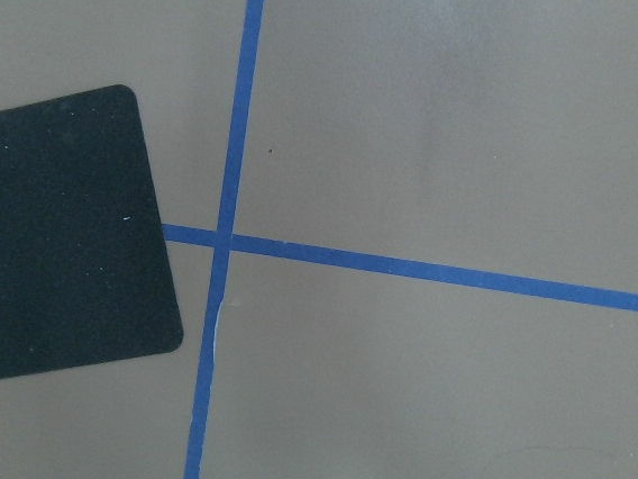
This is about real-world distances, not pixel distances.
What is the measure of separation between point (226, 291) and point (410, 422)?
0.137 metres

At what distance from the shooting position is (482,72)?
296 mm

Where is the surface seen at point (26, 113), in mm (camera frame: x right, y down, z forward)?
(-180, -78, 317)

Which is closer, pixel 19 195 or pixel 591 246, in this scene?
pixel 591 246

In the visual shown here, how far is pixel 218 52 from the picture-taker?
0.306m

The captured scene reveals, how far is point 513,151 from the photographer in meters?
0.298

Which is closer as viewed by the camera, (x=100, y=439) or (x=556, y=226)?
(x=556, y=226)

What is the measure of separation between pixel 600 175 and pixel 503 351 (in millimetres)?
115

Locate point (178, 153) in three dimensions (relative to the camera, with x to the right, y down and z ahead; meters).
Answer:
(-0.085, -0.052, 0.313)

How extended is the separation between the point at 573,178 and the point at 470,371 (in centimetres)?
12.7

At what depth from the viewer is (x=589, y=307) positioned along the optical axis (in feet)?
0.991

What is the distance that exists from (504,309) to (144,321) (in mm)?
218

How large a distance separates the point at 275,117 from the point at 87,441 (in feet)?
0.781

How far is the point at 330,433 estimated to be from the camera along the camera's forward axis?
31.9 cm

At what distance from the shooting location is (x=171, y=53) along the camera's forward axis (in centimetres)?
30.8

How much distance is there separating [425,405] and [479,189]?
0.133 metres

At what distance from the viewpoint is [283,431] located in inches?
12.66

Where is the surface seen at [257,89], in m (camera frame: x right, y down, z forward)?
(-0.036, -0.089, 0.306)

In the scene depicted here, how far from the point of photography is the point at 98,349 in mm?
325

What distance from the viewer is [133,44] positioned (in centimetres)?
30.9
